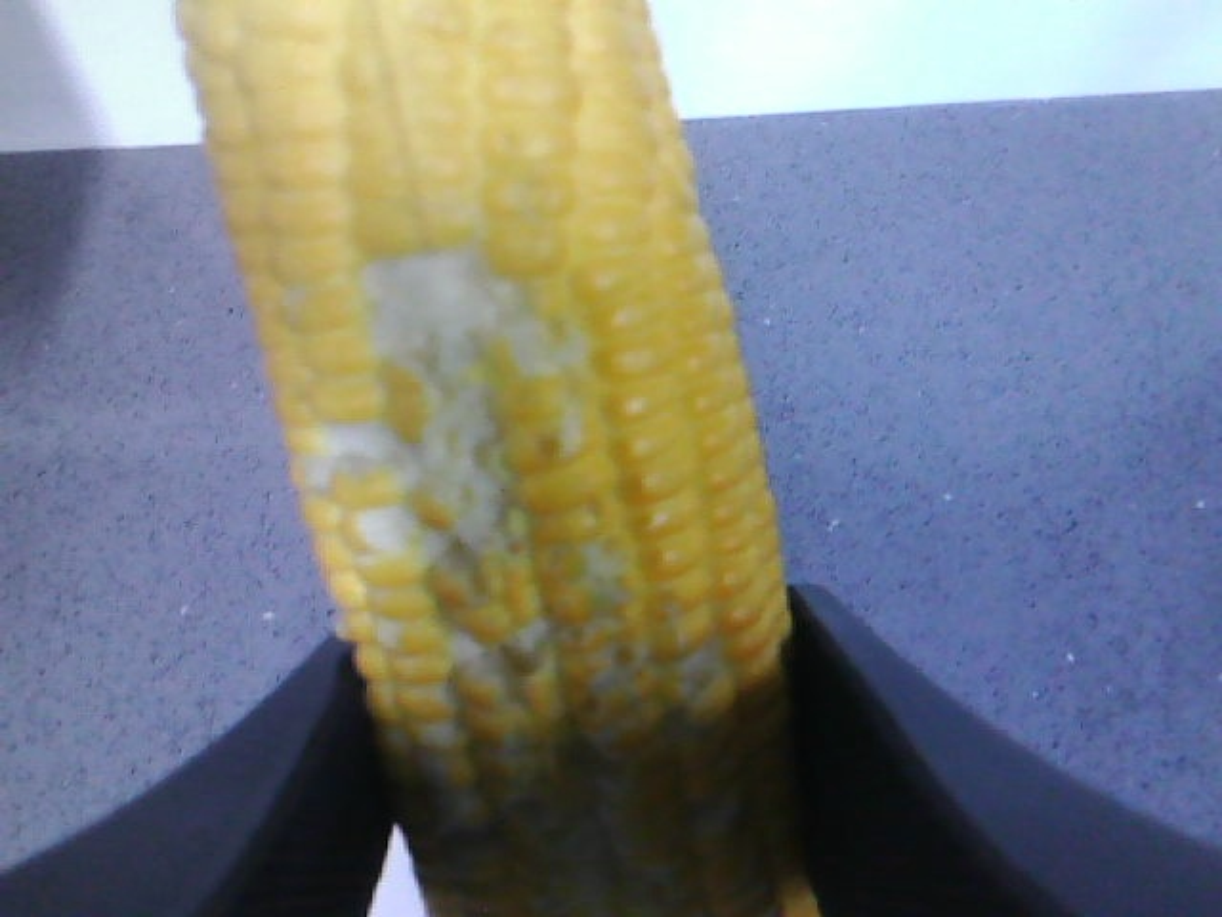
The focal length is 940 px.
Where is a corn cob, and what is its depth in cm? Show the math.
Pixel: (506, 442)
Edges: (302, 509), (750, 392)
Size in the image = √((750 - 302)² + (509 - 392)²) = 463 px
Physical size ≈ 4.6 cm
Distance from the camera = focal length · physical size / size in the image = 940 · 4.6 / 463 = 9.3 cm
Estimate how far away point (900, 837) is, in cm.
8.2
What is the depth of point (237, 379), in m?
0.493
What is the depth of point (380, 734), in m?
0.102
